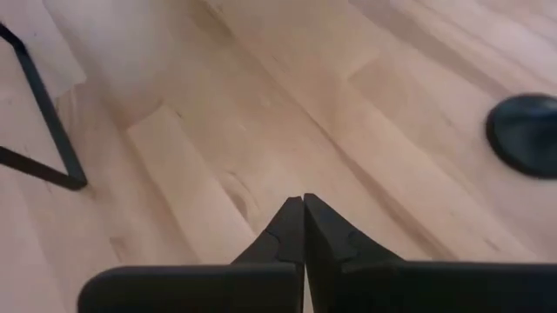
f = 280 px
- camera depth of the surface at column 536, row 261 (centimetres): 18
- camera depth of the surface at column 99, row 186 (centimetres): 23
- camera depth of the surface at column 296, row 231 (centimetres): 7
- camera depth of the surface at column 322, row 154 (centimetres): 22
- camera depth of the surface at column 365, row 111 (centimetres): 23
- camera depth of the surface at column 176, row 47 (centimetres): 28
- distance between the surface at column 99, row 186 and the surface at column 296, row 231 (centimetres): 22
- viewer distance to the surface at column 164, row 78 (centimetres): 27
